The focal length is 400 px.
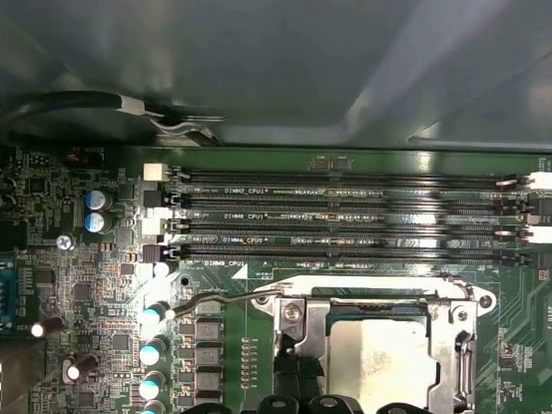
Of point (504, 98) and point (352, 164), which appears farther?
point (352, 164)

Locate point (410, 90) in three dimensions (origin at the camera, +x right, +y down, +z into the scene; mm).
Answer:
(35, -30, 103)

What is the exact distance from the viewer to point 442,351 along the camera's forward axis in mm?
159

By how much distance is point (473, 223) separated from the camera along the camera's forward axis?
16.6 cm

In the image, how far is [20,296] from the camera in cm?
16.3

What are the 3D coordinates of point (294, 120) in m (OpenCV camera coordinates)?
(0.007, -0.030, 0.140)

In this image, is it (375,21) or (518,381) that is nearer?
(375,21)

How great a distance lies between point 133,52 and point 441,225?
0.442 ft

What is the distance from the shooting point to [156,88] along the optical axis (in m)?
0.113

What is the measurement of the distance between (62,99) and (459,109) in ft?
0.372

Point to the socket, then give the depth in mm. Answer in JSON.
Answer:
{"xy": [459, 349], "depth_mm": 160}

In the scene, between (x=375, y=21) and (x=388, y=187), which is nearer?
(x=375, y=21)

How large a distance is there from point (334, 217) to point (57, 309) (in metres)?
0.124

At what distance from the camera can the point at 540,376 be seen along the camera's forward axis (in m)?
0.167

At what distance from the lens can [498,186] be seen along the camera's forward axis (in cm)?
16.5

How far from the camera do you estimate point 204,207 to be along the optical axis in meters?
0.164

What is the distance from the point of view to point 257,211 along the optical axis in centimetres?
16.6

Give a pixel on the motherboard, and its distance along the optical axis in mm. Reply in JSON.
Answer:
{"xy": [83, 278], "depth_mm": 164}

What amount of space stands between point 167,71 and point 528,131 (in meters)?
0.125
